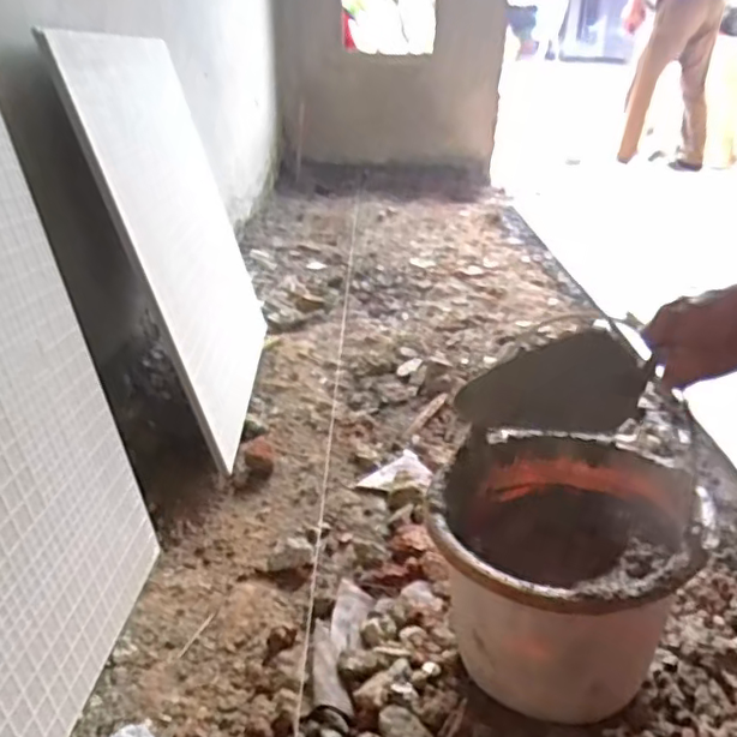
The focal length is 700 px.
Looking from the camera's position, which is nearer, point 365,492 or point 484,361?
point 365,492

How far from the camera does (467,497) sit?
714mm

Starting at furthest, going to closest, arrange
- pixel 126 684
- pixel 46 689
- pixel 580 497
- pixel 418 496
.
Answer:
pixel 418 496, pixel 580 497, pixel 126 684, pixel 46 689

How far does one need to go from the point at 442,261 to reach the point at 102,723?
1630 millimetres

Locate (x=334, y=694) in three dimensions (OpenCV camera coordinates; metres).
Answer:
(-0.033, 0.316, 0.675)

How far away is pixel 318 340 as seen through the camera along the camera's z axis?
151.7cm

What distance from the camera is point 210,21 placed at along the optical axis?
1.802m

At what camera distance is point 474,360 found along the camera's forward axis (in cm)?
142.0

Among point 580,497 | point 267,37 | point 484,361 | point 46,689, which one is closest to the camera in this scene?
point 46,689

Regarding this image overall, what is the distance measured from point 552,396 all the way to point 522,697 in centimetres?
28.2

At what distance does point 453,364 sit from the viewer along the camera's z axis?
1.397m

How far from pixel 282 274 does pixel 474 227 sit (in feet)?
2.838

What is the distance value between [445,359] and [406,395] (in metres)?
0.180

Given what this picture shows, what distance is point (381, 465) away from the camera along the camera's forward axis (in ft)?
3.558

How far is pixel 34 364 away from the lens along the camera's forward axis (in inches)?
26.40

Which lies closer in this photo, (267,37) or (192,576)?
(192,576)

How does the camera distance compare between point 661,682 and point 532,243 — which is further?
point 532,243

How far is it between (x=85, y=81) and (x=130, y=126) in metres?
0.122

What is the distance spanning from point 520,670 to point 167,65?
3.814 feet

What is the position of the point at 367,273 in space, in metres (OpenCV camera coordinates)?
(-0.002, -0.262, 1.911)

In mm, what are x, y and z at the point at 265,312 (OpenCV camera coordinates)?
(-242, -132, 1642)

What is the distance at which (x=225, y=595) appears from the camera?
31.93 inches

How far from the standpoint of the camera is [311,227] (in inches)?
94.61
